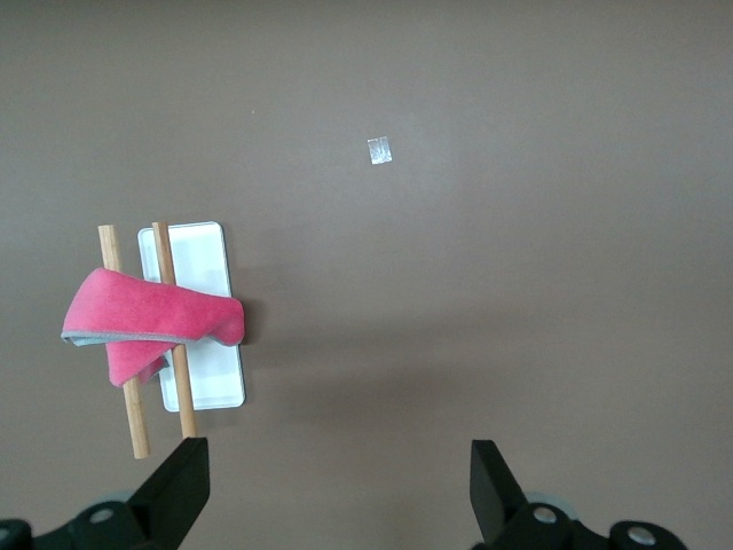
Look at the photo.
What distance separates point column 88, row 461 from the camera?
approx. 23.7 in

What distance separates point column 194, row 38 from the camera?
approx. 21.1 in

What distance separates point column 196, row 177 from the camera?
approx. 21.8 in

